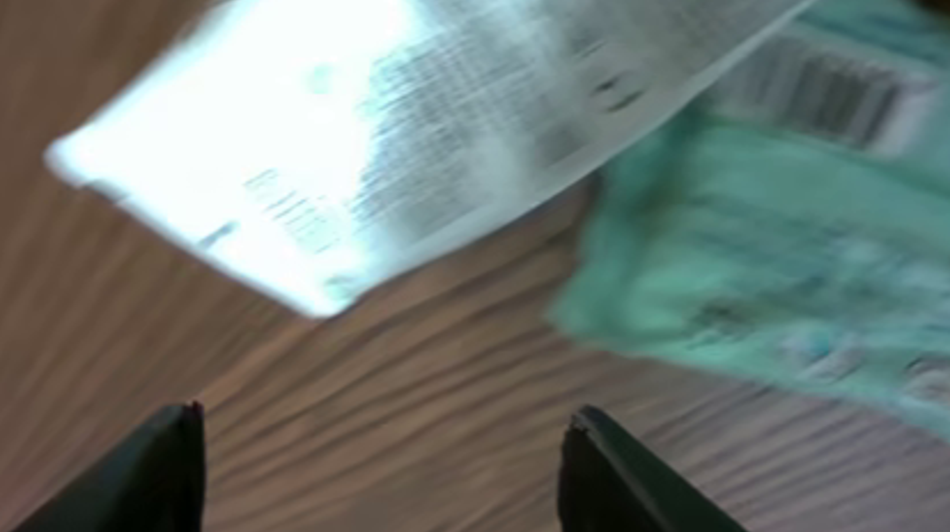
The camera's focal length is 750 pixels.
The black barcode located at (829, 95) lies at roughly 4.3 inches from the camera.
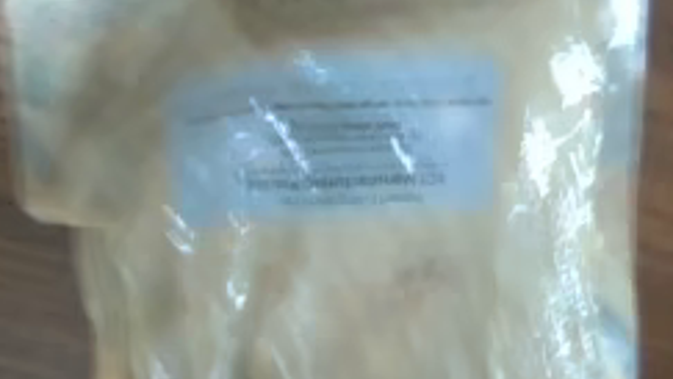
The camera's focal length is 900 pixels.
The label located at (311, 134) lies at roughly 8.3 inches from the camera.
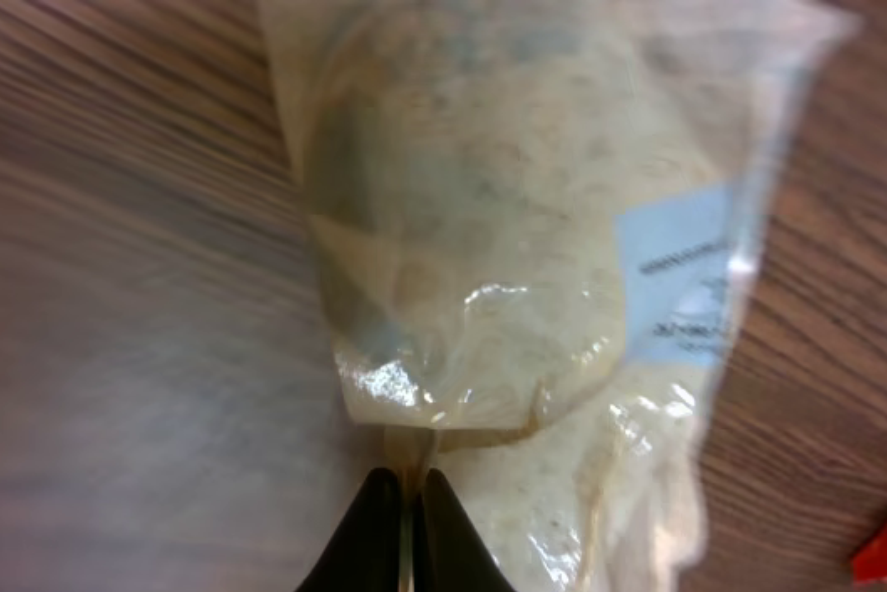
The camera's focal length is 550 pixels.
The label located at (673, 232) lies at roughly 6.0 inches from the camera.
